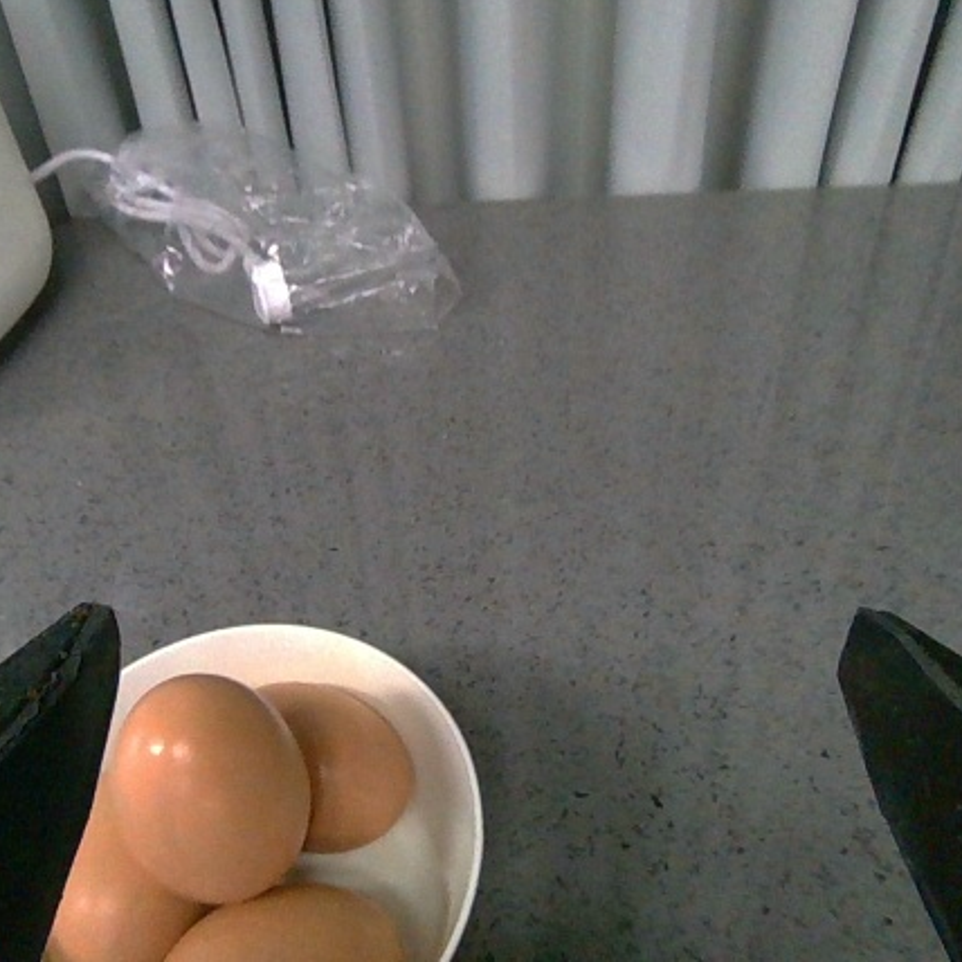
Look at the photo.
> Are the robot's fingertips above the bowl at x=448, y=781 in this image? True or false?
true
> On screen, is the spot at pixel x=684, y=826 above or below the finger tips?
below
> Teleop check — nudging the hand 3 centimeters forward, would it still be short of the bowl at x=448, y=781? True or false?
true
